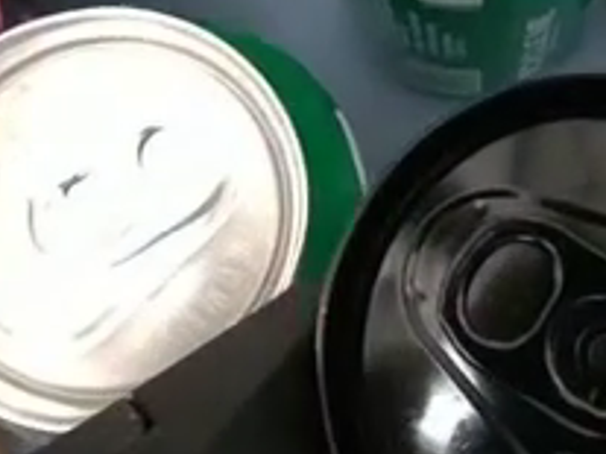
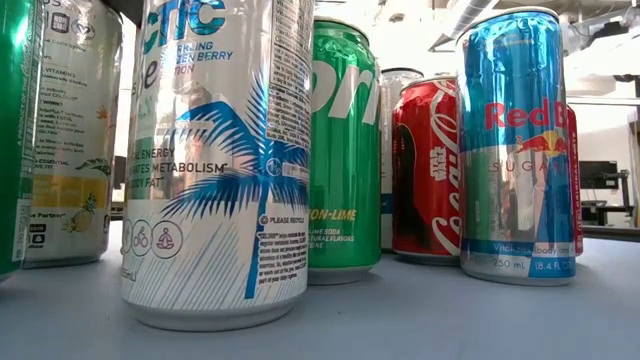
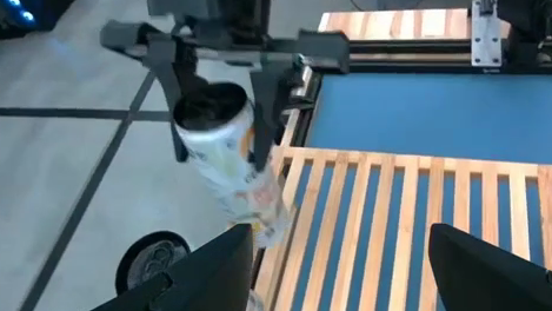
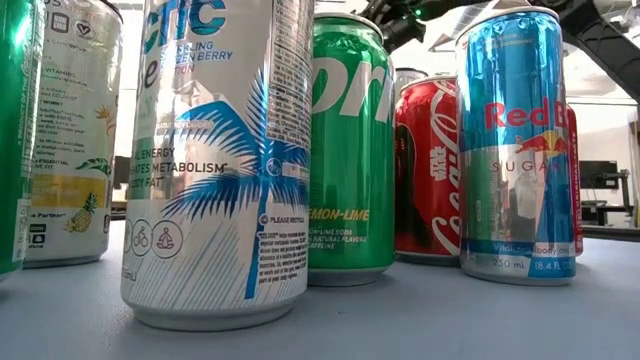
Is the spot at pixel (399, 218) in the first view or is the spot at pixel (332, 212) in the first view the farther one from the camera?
spot at pixel (332, 212) in the first view
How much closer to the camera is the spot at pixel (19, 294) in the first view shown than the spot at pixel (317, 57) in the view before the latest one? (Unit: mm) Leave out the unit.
126
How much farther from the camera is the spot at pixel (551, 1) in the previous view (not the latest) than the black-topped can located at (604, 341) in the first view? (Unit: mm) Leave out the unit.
452
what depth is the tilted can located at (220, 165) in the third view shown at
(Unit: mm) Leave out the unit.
280
